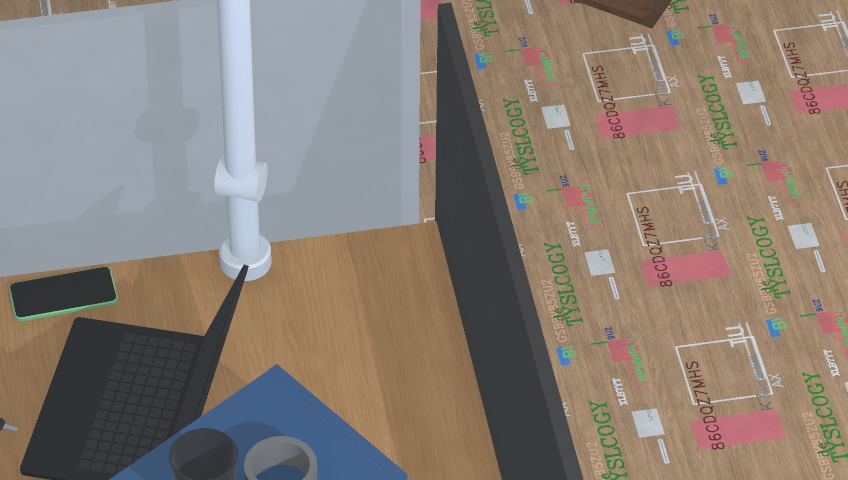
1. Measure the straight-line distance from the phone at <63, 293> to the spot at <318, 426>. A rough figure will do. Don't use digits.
seventy-one centimetres
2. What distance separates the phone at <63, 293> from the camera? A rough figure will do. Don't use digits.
four hundred fifty-two centimetres
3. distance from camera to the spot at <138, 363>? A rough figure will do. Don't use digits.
four hundred forty-two centimetres
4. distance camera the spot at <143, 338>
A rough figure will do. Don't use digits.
four hundred forty-six centimetres
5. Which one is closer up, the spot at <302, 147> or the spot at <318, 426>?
the spot at <318, 426>
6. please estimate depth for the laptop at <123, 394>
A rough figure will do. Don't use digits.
four hundred thirty-eight centimetres
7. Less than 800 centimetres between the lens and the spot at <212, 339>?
yes
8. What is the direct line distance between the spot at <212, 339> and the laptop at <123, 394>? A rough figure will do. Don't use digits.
seventeen centimetres
